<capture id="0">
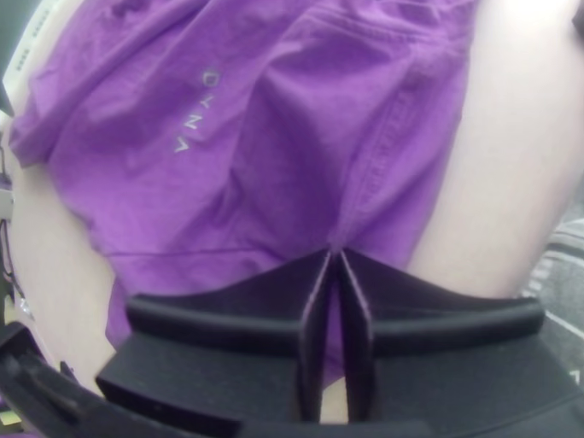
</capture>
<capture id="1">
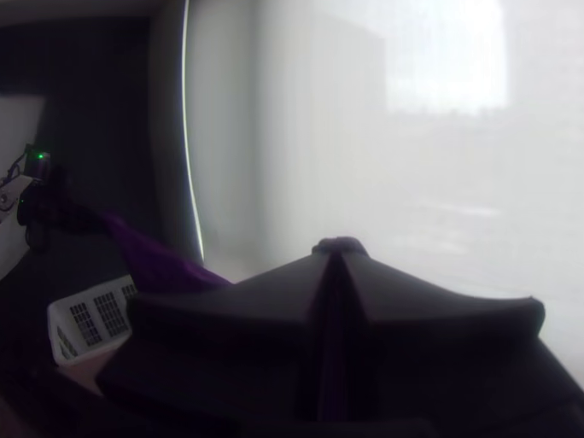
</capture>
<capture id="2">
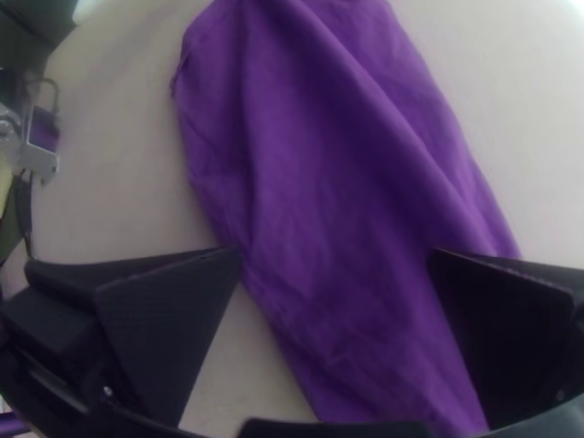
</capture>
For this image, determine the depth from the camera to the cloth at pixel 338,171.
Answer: 15.1 cm
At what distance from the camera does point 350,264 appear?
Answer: 14.8 cm
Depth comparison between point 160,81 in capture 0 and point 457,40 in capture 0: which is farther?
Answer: Point 160,81 in capture 0
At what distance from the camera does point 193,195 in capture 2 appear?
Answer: 22.2 cm
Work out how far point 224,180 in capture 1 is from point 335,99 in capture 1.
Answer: 54.8 cm
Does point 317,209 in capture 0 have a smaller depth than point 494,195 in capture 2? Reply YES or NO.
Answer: YES
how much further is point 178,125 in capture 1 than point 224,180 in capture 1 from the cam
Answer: 18.8 cm
